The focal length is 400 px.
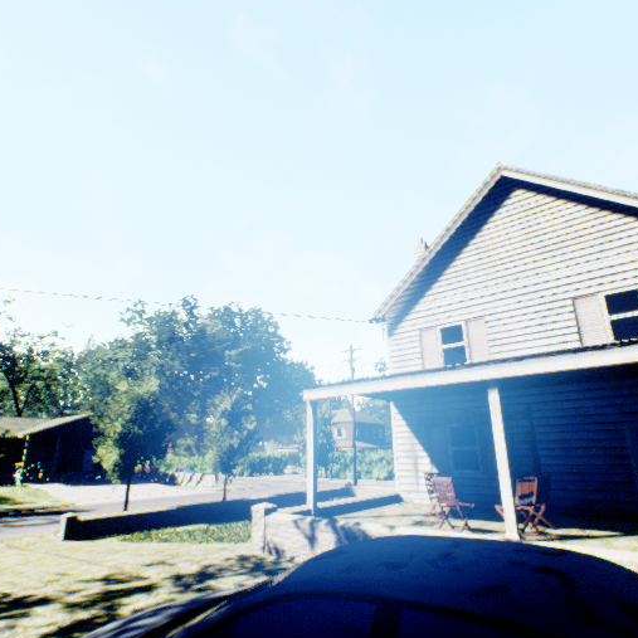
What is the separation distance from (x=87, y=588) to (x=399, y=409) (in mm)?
10750

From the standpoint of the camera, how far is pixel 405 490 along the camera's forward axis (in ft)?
45.8

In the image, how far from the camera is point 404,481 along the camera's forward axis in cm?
1408

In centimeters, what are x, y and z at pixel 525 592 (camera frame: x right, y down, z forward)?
(86, 114, 163)

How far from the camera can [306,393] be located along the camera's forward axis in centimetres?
1133

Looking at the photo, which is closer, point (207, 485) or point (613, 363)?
point (613, 363)

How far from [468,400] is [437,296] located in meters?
4.01

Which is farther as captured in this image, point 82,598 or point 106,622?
point 82,598

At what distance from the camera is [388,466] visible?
45.0 metres

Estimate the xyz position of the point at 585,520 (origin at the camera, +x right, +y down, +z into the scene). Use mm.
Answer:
(6573, 4972, 9673)

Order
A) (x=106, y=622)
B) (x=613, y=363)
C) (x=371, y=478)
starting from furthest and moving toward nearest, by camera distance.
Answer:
(x=371, y=478), (x=613, y=363), (x=106, y=622)

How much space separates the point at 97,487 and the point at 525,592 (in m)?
42.1

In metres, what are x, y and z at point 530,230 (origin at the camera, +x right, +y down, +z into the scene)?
(7.09, -2.92, 13.49)

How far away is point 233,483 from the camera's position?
44.3 metres

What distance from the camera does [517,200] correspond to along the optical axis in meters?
14.0

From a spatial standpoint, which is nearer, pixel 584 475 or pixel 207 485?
pixel 584 475

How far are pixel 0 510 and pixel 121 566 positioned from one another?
22.0 metres

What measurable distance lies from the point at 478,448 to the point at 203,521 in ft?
46.2

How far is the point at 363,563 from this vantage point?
6.77 feet

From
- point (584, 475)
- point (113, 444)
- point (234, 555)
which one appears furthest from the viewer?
point (113, 444)

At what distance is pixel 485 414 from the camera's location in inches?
509

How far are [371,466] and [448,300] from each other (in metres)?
36.6

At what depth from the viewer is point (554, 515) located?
10.5 metres
